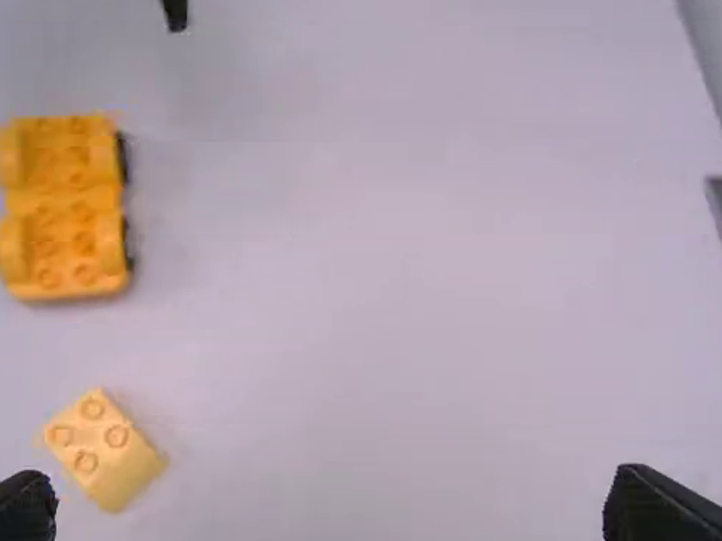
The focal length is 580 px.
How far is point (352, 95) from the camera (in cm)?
35.1
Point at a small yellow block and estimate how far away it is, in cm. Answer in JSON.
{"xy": [94, 437], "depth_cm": 25.1}
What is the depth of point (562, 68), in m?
0.388
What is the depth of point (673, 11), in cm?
42.6
